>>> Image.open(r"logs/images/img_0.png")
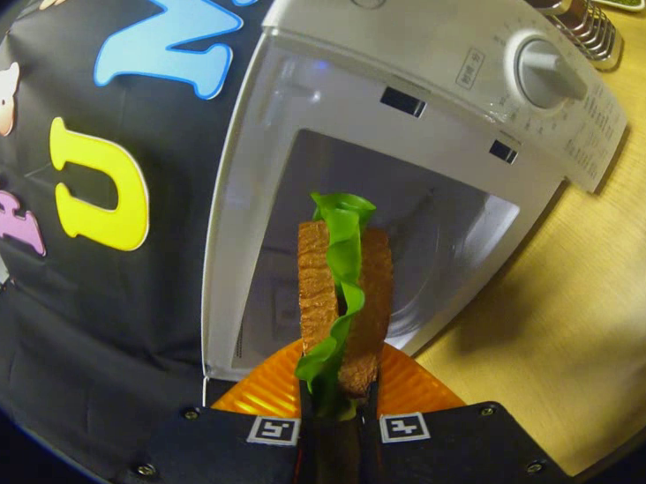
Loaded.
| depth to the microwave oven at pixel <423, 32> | 6.7 cm. |
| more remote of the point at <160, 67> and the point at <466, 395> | The point at <160, 67>. |
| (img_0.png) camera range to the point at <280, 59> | 8.9 cm. |
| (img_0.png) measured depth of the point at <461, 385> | 25.0 cm. |
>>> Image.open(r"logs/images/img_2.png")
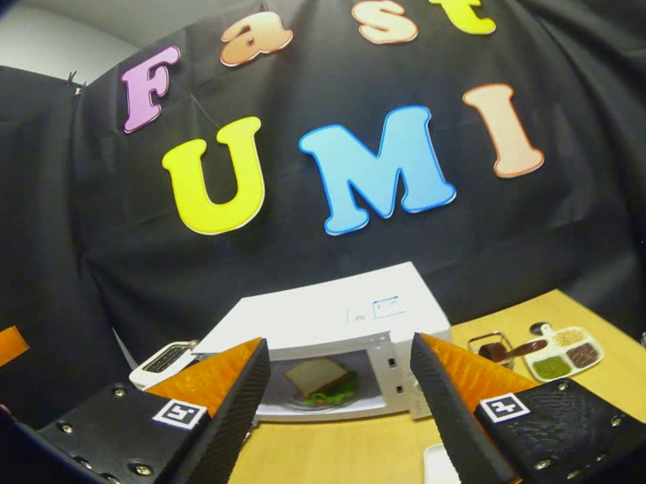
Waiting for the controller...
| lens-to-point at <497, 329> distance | 57.2 cm. |
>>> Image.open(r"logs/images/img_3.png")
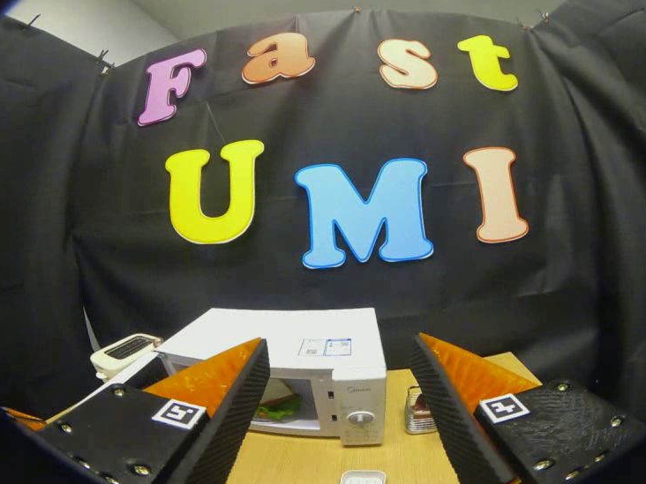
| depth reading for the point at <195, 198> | 75.3 cm. |
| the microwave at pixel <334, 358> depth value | 43.1 cm. |
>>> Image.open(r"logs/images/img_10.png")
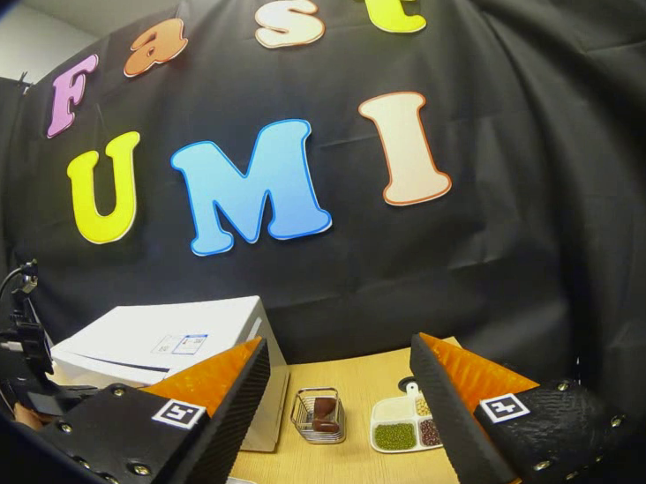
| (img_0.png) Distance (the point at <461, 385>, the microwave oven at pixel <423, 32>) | 34.6 cm. |
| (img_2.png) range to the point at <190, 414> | 6.9 cm. |
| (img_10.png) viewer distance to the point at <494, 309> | 62.0 cm. |
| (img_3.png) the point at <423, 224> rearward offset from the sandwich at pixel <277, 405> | 23.4 cm. |
